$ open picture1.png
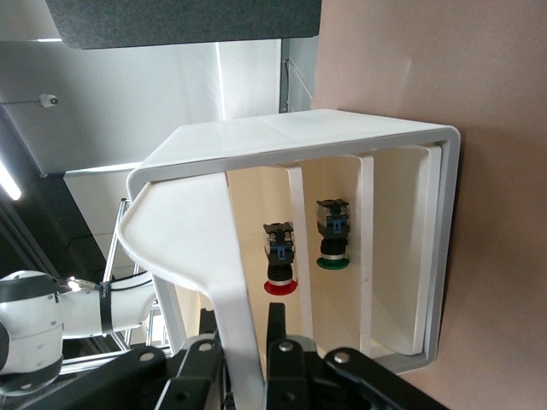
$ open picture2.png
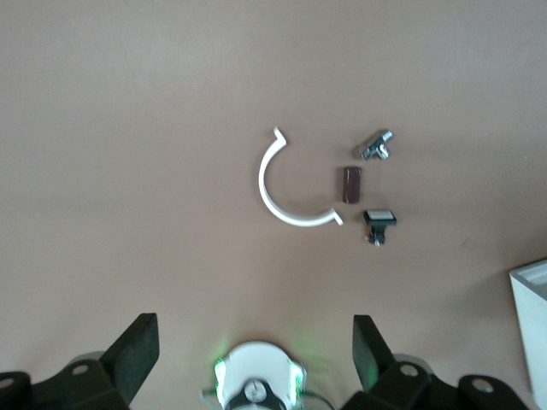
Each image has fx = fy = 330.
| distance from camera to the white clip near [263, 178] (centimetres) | 58 |
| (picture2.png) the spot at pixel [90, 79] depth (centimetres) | 53 |
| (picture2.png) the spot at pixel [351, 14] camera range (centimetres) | 50 |
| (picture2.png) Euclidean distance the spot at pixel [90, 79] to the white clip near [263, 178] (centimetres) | 32 |
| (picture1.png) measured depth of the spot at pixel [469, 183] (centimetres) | 30 |
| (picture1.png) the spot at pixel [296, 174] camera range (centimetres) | 29 |
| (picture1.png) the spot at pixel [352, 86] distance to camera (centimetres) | 53 |
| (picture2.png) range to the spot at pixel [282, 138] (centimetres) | 54 |
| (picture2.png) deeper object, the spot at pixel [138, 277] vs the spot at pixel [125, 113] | spot at pixel [138, 277] |
